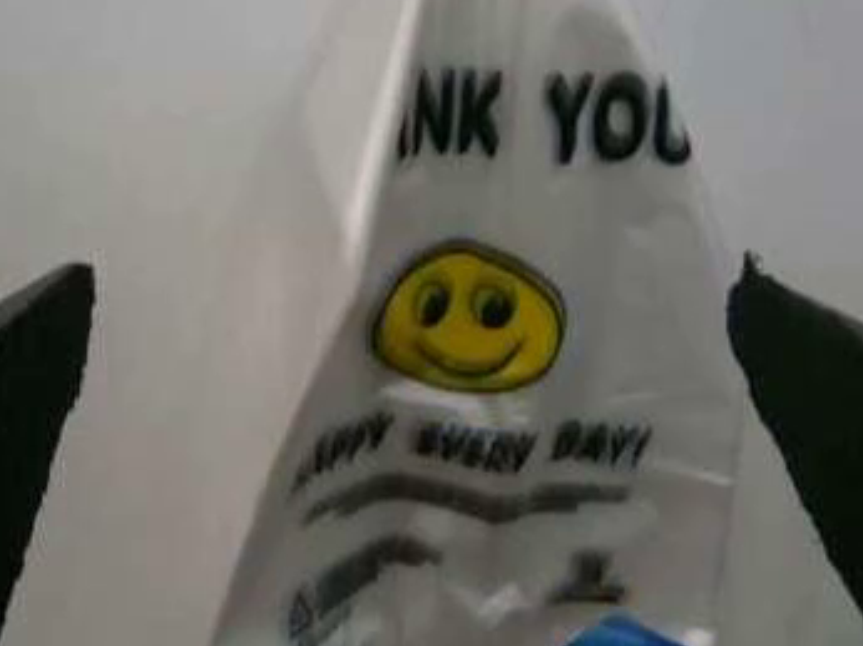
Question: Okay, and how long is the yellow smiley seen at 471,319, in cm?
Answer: 9.5 cm

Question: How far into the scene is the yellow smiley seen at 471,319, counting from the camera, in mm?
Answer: 446 mm

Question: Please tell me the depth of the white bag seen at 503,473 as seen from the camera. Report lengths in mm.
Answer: 456 mm

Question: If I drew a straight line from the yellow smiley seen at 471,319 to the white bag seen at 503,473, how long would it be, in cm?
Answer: 6.9 cm

